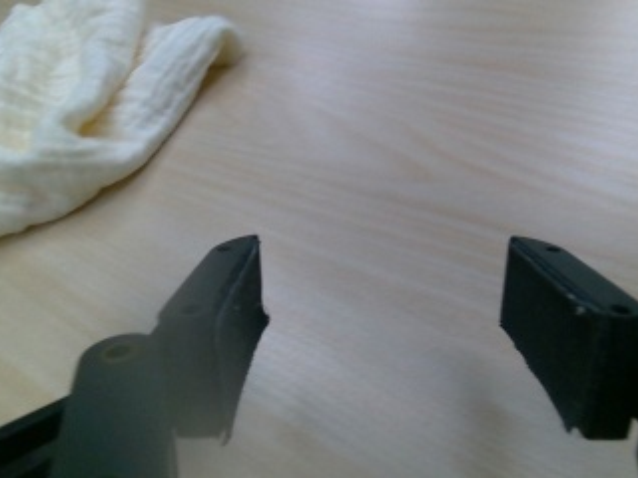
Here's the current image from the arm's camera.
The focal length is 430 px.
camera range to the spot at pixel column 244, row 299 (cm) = 8.4
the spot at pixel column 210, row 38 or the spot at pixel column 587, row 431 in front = spot at pixel column 587, row 431
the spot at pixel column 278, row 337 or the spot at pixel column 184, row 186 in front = spot at pixel column 278, row 337
